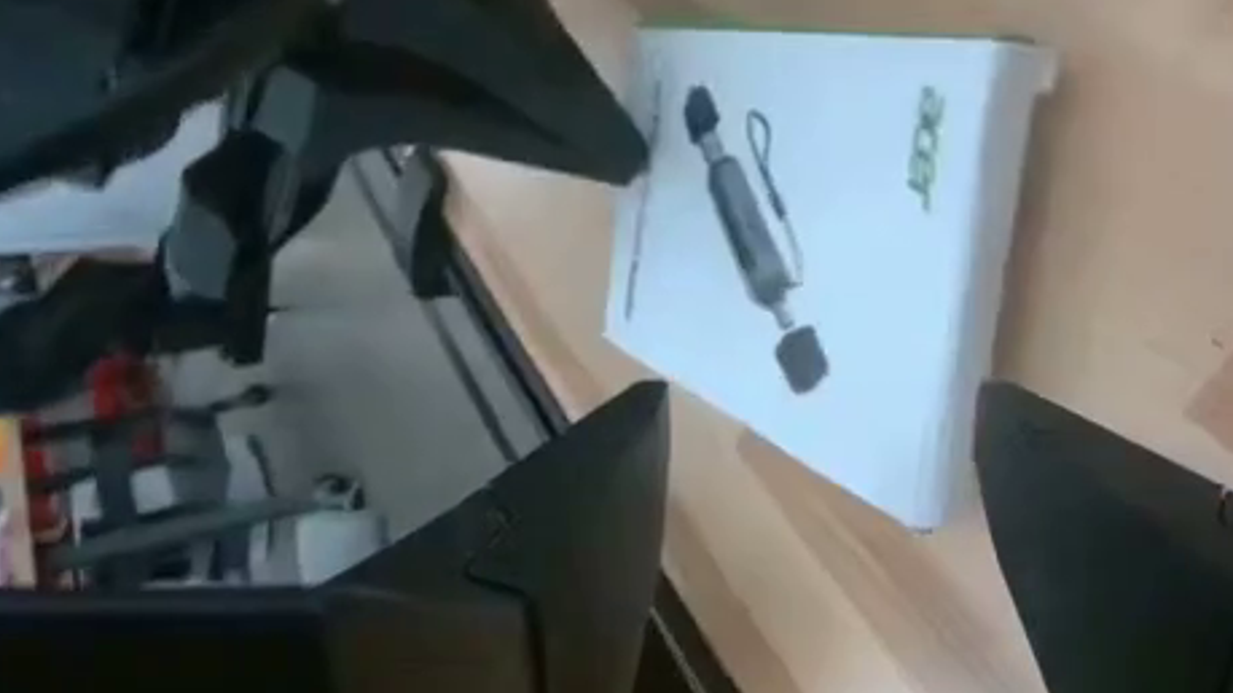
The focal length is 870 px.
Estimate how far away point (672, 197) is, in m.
0.215
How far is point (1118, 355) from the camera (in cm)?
14.8
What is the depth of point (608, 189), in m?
0.262
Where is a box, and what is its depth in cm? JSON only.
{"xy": [817, 259], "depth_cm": 17.7}
